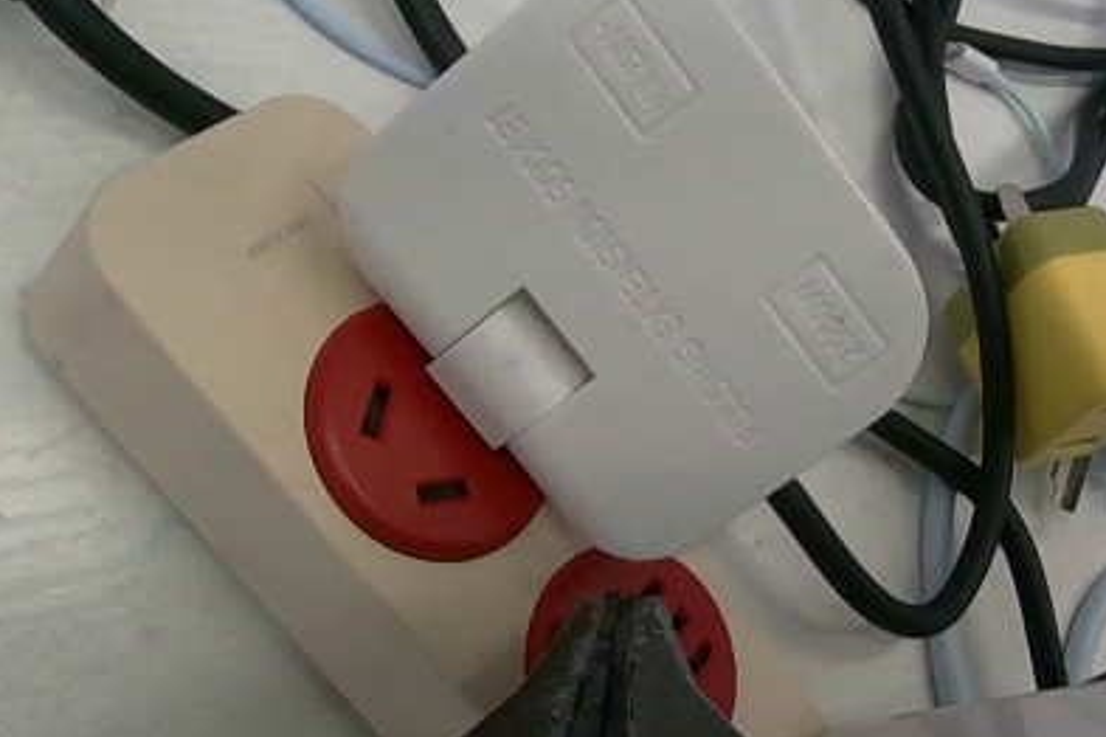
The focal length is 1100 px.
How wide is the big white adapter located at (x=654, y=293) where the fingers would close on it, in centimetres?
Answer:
Approximately 5.3 centimetres
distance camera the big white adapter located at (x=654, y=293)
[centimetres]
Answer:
Approximately 12.6 centimetres
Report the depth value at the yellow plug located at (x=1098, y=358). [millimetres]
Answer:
Approximately 223 millimetres
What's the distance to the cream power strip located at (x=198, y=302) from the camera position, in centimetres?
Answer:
Approximately 12.9 centimetres
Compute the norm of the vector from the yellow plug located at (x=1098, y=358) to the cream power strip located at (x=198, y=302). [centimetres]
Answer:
Approximately 17.0 centimetres
